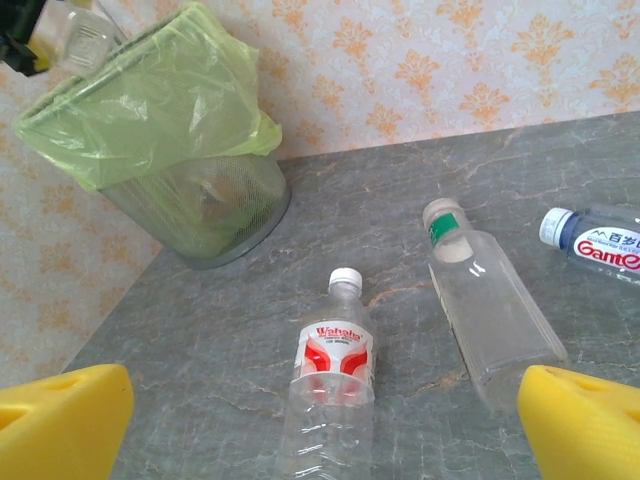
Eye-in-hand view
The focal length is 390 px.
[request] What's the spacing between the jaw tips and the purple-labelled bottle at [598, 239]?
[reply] 27.8 cm
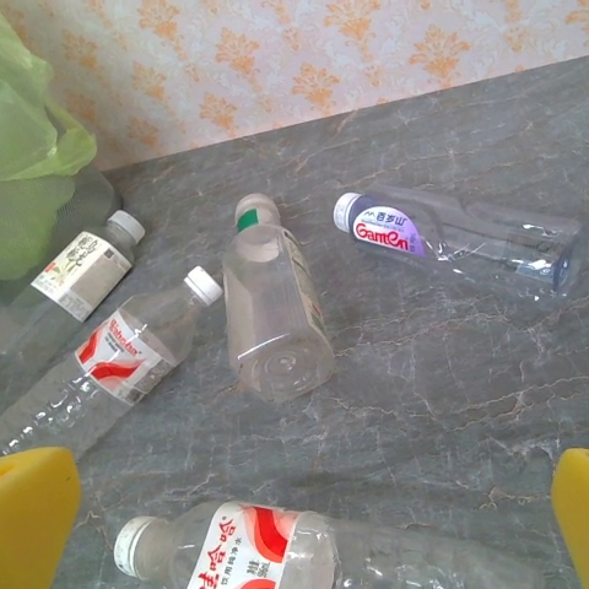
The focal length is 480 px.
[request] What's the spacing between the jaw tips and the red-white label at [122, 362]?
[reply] 31.2 cm
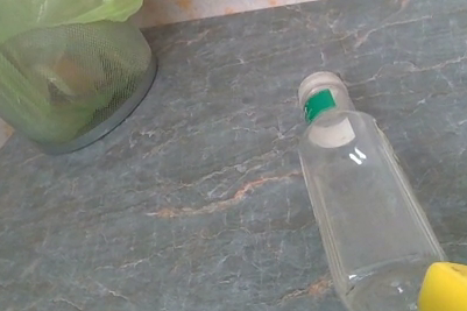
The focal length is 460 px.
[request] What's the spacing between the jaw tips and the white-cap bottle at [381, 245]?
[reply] 18.5 cm
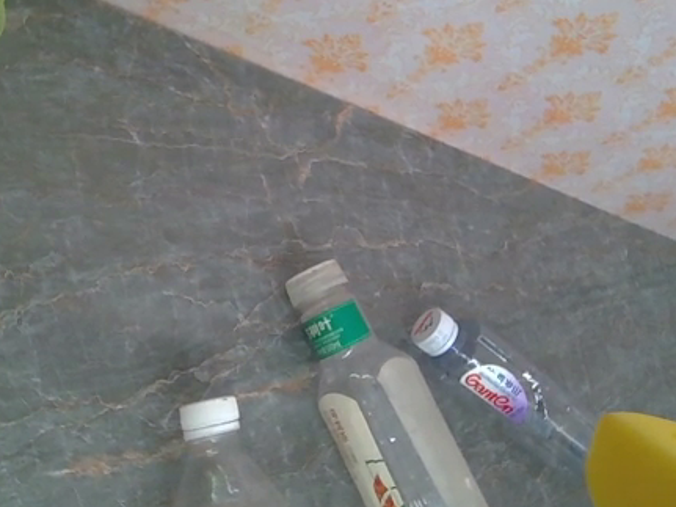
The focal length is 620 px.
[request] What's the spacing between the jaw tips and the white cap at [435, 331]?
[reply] 37.3 cm
